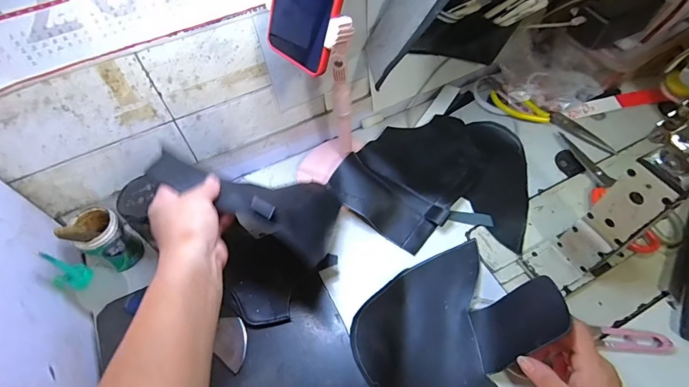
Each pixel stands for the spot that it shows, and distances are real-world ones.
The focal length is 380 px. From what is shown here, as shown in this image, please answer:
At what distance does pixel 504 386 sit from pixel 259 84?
0.459 meters

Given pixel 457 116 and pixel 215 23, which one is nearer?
pixel 215 23

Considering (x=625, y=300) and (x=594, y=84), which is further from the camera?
(x=594, y=84)

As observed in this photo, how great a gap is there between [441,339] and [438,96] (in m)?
0.398

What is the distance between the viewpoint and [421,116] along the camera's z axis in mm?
633

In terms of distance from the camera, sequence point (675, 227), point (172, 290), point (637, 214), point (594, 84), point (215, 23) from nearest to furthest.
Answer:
point (172, 290) → point (637, 214) → point (215, 23) → point (675, 227) → point (594, 84)

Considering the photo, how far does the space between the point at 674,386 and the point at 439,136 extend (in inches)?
15.83

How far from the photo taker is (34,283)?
1.294 feet

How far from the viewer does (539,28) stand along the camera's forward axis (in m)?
0.603

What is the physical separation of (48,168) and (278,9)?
350 millimetres

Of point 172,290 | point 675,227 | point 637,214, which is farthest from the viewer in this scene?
point 675,227

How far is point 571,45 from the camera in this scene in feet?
2.010

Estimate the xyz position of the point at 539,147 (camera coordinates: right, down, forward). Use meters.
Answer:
(0.298, -0.071, 0.582)

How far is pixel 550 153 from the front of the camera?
578 mm

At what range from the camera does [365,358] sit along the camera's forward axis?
1.325 feet

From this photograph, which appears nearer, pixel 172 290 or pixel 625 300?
pixel 172 290

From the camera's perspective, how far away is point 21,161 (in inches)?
16.81

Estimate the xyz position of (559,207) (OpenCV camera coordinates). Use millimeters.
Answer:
(296, 19, 524)

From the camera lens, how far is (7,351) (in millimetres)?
325

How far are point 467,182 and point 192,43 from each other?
0.399 m

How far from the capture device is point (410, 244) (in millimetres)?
501

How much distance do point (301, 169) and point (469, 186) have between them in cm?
24.3

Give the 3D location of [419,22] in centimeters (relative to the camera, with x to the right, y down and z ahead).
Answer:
(8.3, -18.8, 41.9)
